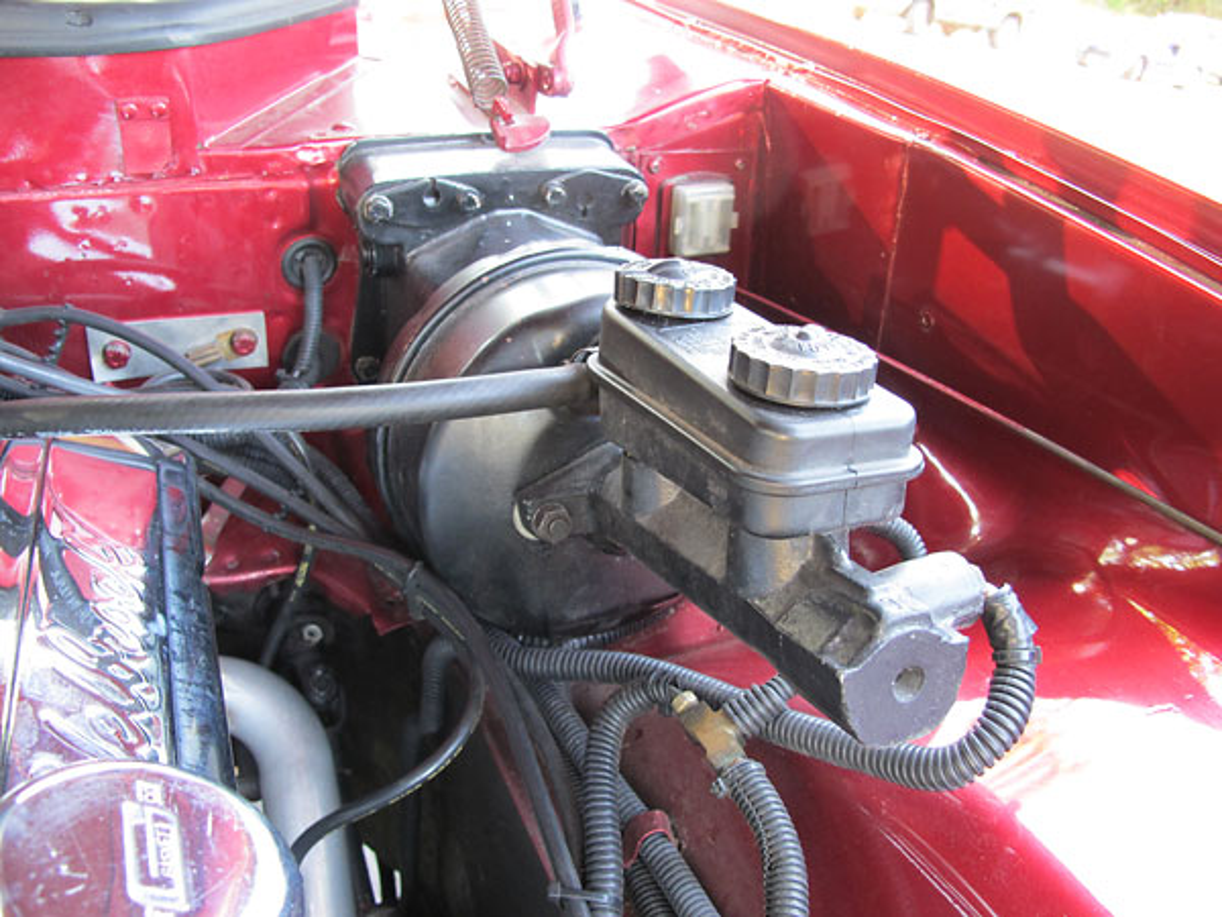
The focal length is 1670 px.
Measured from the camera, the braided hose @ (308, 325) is 0.90 meters away.
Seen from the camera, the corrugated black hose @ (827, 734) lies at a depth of 0.69 meters.
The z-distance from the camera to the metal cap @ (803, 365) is 0.59 meters.
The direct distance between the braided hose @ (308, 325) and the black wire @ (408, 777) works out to 0.26 meters.
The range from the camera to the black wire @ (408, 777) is 0.77 meters.
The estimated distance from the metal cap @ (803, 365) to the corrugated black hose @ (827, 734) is 0.18 meters.
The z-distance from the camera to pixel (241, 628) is 0.93 meters.
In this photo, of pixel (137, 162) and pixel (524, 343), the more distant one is pixel (137, 162).
